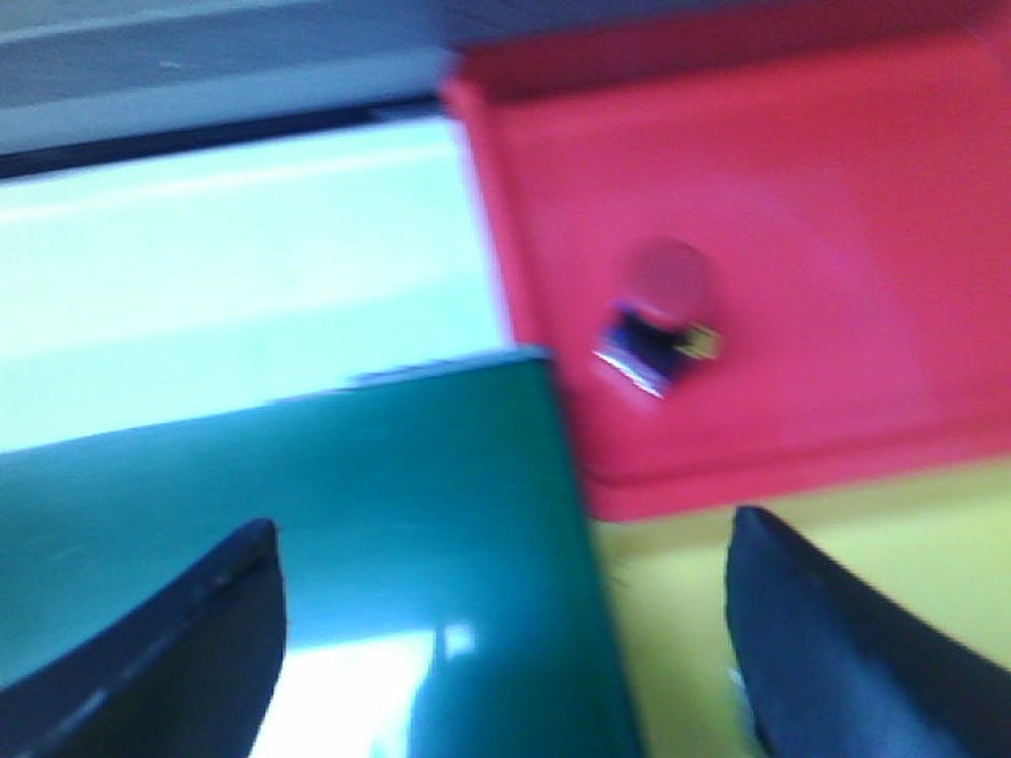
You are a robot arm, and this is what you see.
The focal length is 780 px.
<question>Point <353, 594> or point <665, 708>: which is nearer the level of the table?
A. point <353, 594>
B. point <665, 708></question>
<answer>B.</answer>
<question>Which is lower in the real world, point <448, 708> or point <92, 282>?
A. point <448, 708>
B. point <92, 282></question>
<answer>B.</answer>
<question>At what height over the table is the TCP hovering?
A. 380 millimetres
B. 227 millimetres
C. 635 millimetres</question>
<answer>B.</answer>
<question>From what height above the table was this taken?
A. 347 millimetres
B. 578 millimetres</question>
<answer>A.</answer>
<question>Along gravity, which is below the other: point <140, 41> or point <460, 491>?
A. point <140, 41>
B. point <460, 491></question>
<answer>B.</answer>
